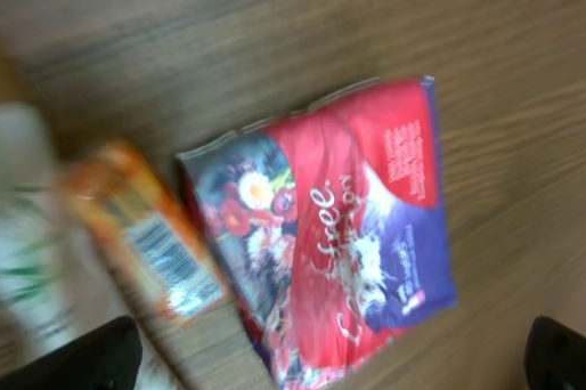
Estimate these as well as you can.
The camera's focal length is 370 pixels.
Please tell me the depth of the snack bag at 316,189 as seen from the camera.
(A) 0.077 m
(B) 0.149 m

B

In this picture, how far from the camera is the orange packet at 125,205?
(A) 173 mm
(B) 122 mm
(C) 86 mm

B

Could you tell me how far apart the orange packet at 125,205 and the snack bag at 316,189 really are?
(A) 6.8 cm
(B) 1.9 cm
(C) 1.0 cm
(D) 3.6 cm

A

